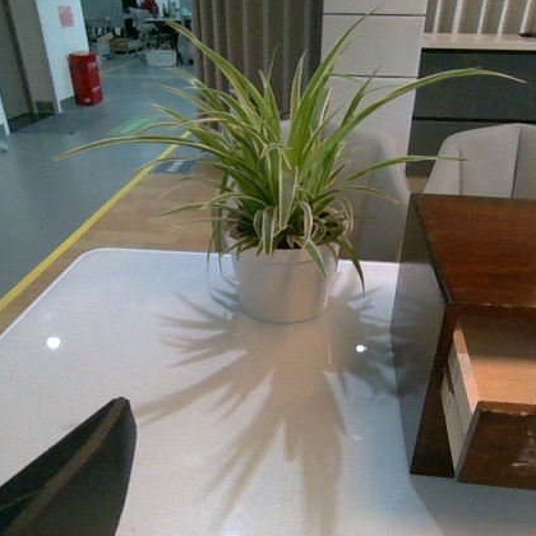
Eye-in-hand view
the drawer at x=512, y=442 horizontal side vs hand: right
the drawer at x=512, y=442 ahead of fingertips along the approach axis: 16.5 cm
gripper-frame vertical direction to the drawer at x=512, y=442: down
